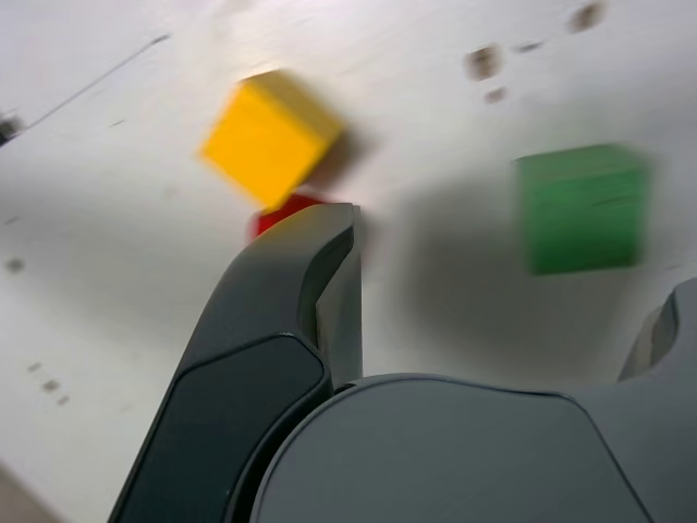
> Work out how far the spot at (342, 126) is from the camera's viewpoint.
A: 8 inches
B: 31 inches
C: 15 inches
A
> Could you check if the spot at (398, 308) is closer to the camera than 5 inches?
A: No
B: Yes
A
> How far away from the viewer does the spot at (115, 410) sit?
A: 6 inches
B: 3 inches
C: 13 inches
D: 1 inch
C
> I'd like the distance from the camera to the spot at (37, 35).
A: 8 inches
B: 5 inches
A
> What depth would a depth sensor at the camera report for the spot at (515, 274)?
A: 16 inches
B: 8 inches
B
> The spot at (342, 126) from the spot at (37, 35), distance?
A: 9 inches
B: 6 inches
B
> From where this photo was taken, how far away is the spot at (476, 162)?
A: 3 inches
B: 7 inches
C: 5 inches
D: 12 inches
B
> what is distance of the spot at (408, 78) to the camera
A: 12 inches
B: 7 inches
C: 4 inches
D: 20 inches
B
